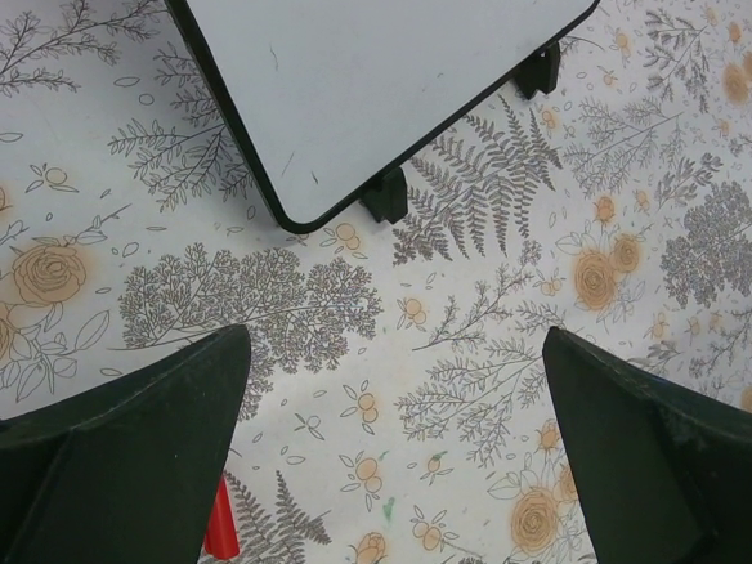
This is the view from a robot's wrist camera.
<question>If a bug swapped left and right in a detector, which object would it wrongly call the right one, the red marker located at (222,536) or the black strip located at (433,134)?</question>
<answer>the red marker</answer>
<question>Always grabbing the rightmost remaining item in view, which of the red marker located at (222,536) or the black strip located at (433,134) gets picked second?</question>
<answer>the red marker</answer>
